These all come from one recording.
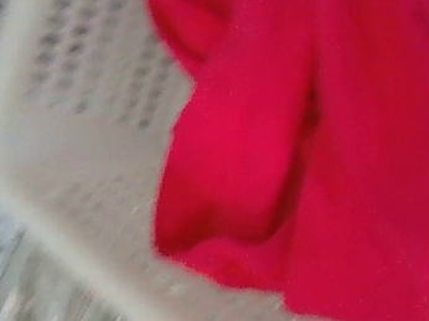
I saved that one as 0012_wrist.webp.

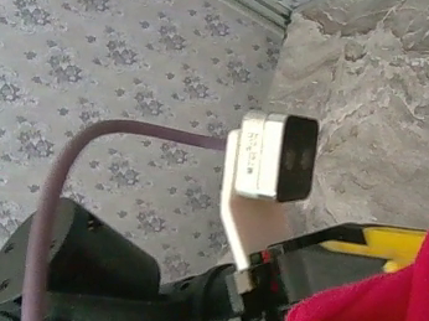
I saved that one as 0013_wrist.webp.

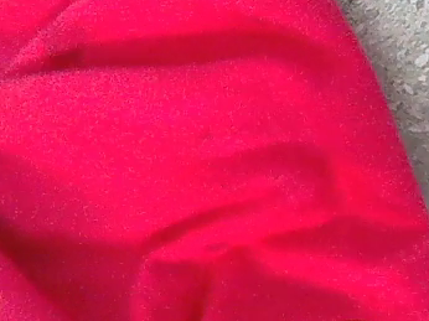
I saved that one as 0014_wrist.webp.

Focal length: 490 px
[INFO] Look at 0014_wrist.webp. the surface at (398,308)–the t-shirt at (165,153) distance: 8 cm
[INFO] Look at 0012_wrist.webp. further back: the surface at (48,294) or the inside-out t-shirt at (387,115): The surface at (48,294)
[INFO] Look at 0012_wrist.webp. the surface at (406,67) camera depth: 13 cm
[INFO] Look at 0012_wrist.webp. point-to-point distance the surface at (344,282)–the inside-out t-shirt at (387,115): 6 cm
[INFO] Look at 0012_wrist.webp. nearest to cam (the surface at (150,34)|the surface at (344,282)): The surface at (344,282)
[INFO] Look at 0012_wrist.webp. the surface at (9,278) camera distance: 44 cm
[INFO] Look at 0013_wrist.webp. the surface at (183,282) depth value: 27 cm
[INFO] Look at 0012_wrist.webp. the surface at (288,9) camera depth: 16 cm
